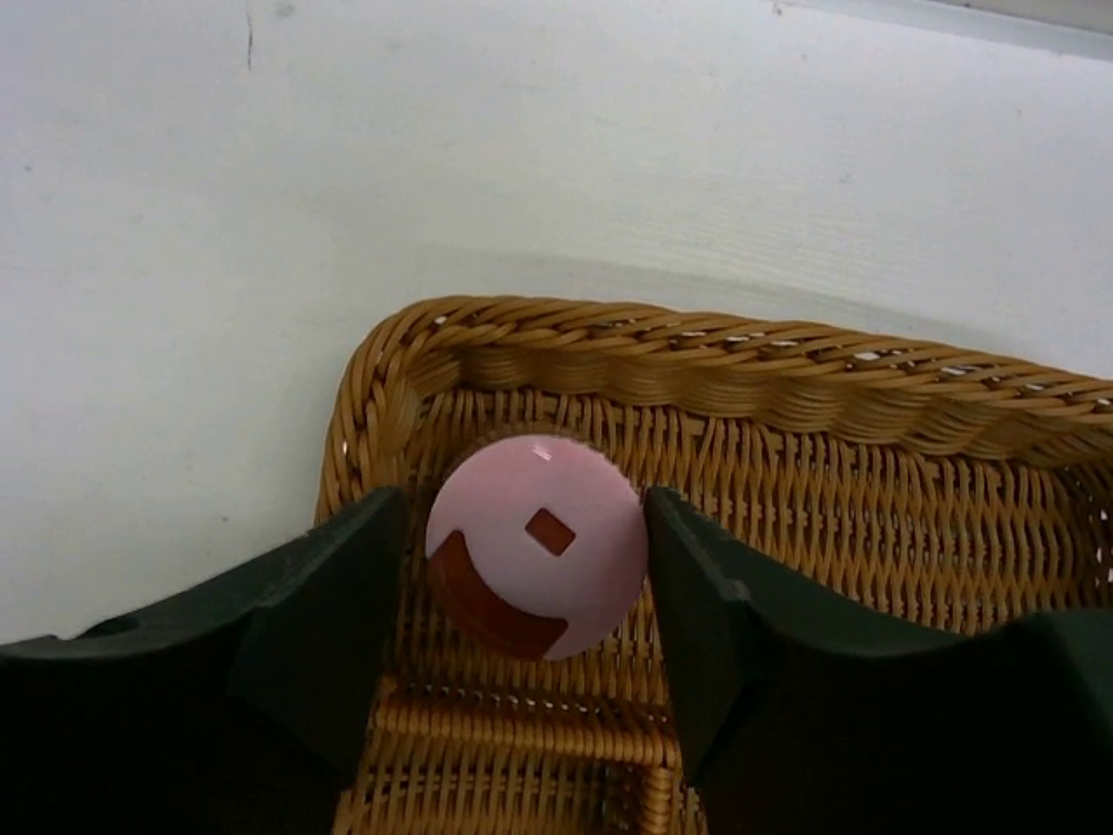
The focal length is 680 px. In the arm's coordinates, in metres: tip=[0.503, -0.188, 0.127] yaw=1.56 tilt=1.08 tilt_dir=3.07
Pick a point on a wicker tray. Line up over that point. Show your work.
Wicker tray: pixel (933, 479)
Spot straight below the gripper: (522, 502)
Offset right in the picture ≈ 0.167 m
Offset up in the picture ≈ 0.018 m
Picture right, in the arm's axes = (cos(yaw), sin(yaw)) = (cos(1.56), sin(1.56)) = (0.011, 1.000)
Picture up, in the arm's axes = (-sin(yaw), cos(yaw)) = (-1.000, 0.011)
Move = offset right × picture right + offset up × picture up = 0.167 × (0.011, 1.000) + 0.018 × (-1.000, 0.011) = (-0.016, 0.167) m
New position = tip + move = (0.503, -0.188) + (-0.016, 0.167) = (0.487, -0.021) m
Distance to move = √((-0.016)² + 0.167²) = 0.168 m
Lined up before moving (within 0.02 m)? 0.168 ≥ 0.02, so no
